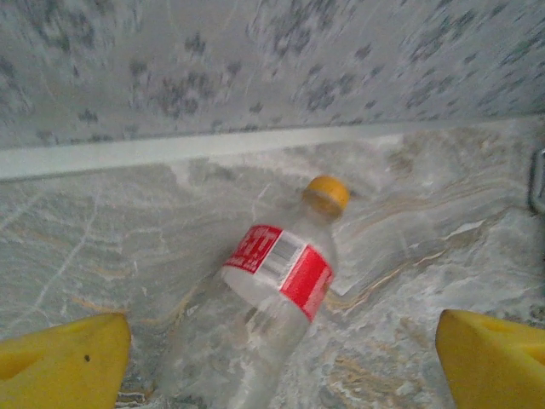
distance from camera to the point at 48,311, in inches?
The camera sees the point at 48,311 at a depth of 7.2 inches.
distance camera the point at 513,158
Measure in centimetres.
The z-distance from the camera to the point at 513,158 is 39.6 centimetres.
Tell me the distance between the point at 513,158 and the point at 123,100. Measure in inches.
The segment joining the point at 513,158 and the point at 123,100 has a length of 16.7 inches.
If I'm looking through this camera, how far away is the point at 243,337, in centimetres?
Looking through the camera, the point at 243,337 is about 16.8 centimetres away.
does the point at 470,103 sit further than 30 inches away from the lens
No.
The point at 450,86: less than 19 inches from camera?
Yes.
